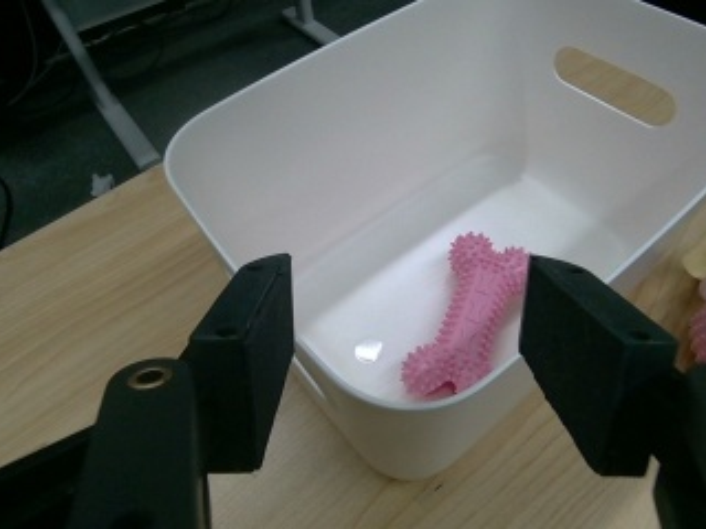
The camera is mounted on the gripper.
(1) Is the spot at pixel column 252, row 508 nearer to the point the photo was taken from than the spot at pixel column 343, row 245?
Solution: yes
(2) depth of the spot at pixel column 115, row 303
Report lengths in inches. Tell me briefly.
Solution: About 13.7 inches from the camera.
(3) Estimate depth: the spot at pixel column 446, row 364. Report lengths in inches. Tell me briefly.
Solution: Depth: 10.6 inches.
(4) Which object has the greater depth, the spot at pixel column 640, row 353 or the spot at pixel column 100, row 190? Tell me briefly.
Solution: The spot at pixel column 100, row 190 sits farther back.
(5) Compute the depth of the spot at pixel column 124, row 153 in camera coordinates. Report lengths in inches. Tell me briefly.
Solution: About 58.0 inches from the camera.
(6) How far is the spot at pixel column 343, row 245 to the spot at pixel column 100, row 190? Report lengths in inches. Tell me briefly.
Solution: Roughly 48.2 inches.
